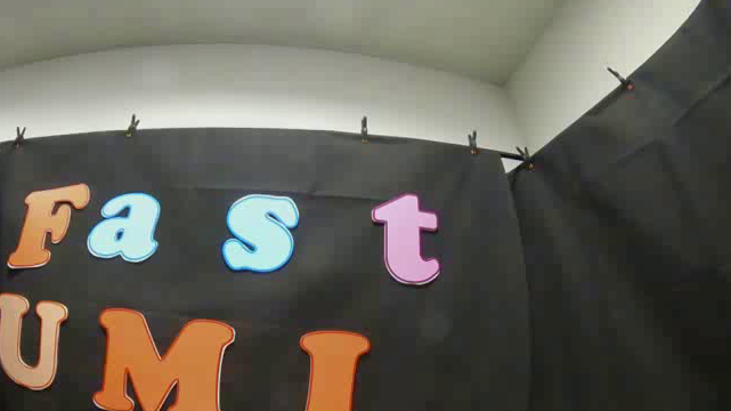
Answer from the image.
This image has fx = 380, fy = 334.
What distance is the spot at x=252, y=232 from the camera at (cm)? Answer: 86.7
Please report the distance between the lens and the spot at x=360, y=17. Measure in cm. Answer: 208.5
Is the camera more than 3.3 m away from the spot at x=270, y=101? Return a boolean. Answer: false
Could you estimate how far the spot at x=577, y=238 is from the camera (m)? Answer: 0.915
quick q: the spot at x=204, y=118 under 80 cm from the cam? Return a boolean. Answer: false
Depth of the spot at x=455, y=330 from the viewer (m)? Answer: 0.841
